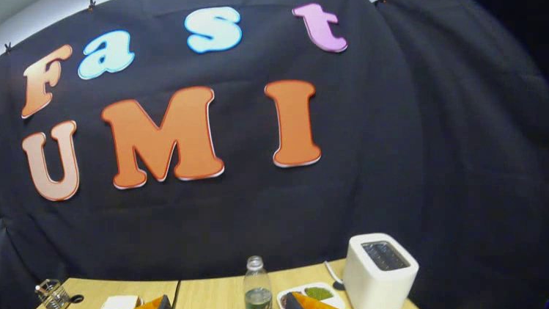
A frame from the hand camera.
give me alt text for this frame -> Colorful letters spelling "Fast UMI" hang on a dark curtain behind a wooden tabletop.
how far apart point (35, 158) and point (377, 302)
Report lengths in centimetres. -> 114.2
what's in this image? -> A black cloth backdrop with big colored letters on it, above a light wood surface holding a bottle, a boxy white object and a few other items.
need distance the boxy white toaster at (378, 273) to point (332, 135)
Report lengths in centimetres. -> 49.4
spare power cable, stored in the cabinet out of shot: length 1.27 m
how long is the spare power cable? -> The spare power cable is 1.27 m long.
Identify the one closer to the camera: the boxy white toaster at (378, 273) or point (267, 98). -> boxy white toaster at (378, 273)
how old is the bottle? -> can't tell from a photo
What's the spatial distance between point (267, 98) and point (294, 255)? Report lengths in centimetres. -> 58.7
